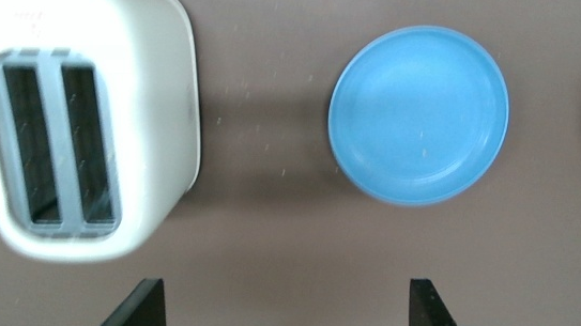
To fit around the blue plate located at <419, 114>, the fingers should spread 0.20 m.
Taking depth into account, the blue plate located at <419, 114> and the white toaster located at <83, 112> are 0.34 m apart.
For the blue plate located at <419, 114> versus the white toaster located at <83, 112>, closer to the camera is the white toaster.
